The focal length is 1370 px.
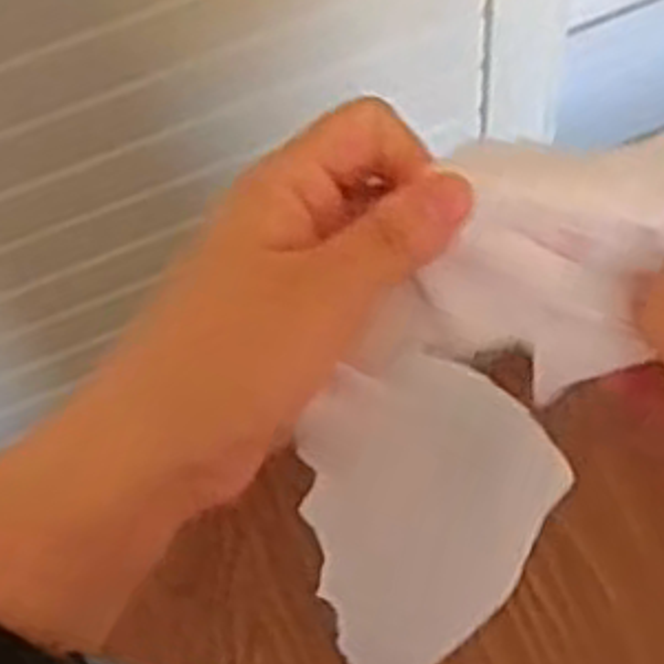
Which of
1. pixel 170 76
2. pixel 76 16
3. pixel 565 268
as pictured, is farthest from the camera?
pixel 170 76

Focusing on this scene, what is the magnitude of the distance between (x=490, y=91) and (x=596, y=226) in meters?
0.64

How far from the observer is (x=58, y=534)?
353 millimetres

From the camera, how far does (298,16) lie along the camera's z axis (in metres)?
0.87

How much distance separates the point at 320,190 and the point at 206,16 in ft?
1.62

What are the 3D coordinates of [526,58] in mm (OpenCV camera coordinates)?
(146, -205, 1028)

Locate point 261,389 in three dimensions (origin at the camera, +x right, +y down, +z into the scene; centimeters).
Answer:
(-1.8, 1.5, 35.7)

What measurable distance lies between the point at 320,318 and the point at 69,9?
49.1cm

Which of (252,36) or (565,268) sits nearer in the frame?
(565,268)

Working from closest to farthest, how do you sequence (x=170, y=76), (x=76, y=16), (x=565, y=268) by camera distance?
1. (x=565, y=268)
2. (x=76, y=16)
3. (x=170, y=76)

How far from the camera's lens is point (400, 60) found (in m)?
0.95

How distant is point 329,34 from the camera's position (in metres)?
0.90

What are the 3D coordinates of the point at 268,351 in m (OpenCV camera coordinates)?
(-0.016, 0.005, 0.354)

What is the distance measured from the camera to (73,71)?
842mm

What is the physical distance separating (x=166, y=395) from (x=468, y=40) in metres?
0.65

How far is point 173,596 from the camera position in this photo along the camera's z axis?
1434 mm

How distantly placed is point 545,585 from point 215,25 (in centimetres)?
71.4

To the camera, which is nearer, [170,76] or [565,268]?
[565,268]

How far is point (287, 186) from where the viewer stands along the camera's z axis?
0.37 metres

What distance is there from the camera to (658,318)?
401 mm

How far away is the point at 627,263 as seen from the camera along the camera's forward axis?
0.40 m

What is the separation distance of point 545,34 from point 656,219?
66.4cm
